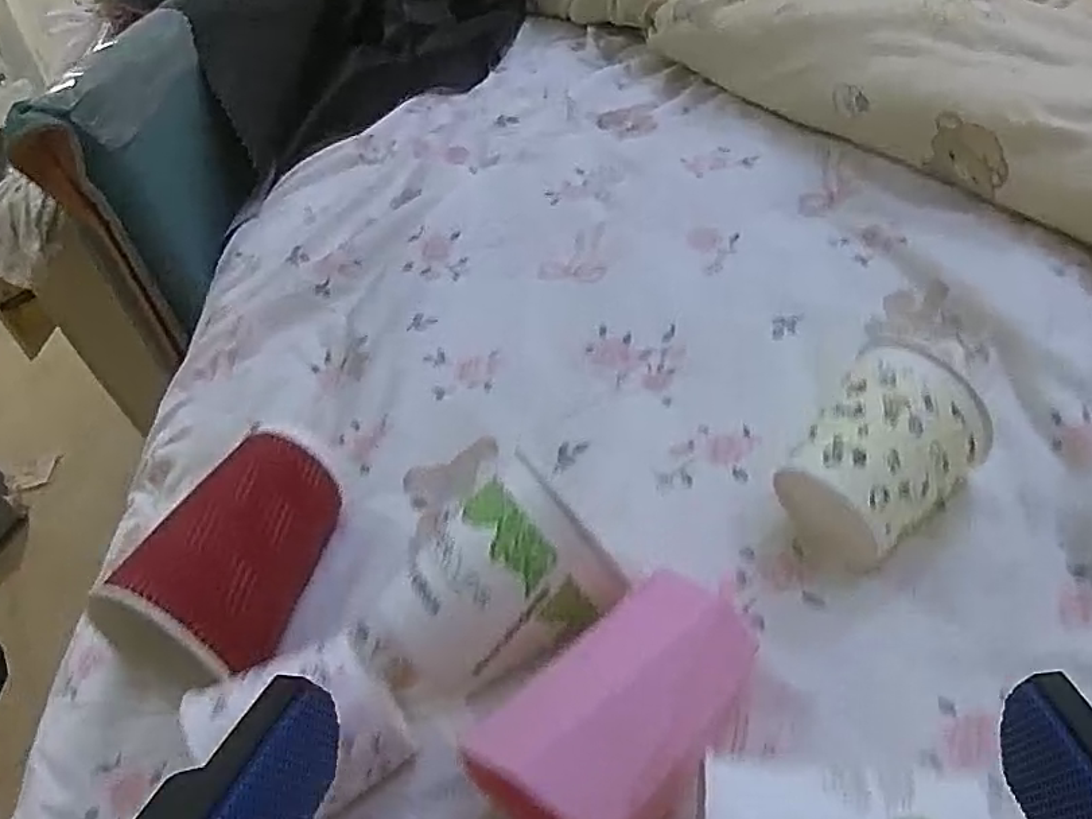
Question: If the small patterned cup at pixel [890, 449] and the pink cup at pixel [607, 732] exchange spots in this image, where does the small patterned cup at pixel [890, 449] sit relative to the pink cup at pixel [607, 732], left or right?
Answer: Left.

Question: Were the wrist camera rolled upside down about its lens axis, would the pink cup at pixel [607, 732] show up to the right or left of the small patterned cup at pixel [890, 449]?
Answer: Right.

Question: Taking the top-left corner as the origin, which would have the minimum y pixel coordinate, the small patterned cup at pixel [890, 449] or the pink cup at pixel [607, 732]?
Answer: The small patterned cup.

